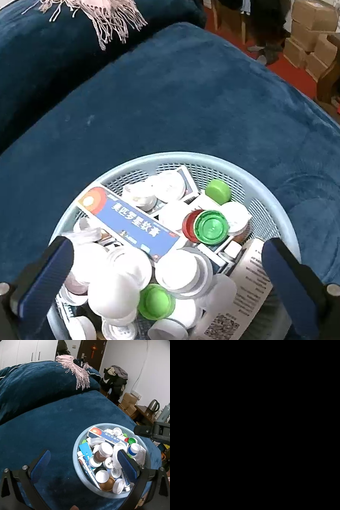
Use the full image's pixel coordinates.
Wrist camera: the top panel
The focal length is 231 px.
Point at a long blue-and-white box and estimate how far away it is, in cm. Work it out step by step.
Location: (130, 221)
Edges: (117, 236), (137, 207)
Size in the image = sqrt((137 - 117)**2 + (236 - 207)**2) = 35 px
Physical size ~ 3.3 cm
Depth = focal length * physical size / size in the image = 231 * 3.3 / 35 = 21.8 cm
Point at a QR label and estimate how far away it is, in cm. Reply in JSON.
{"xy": [224, 322], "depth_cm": 14.6}
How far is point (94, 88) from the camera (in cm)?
51.0
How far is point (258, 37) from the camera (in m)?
1.26
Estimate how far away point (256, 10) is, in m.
1.06
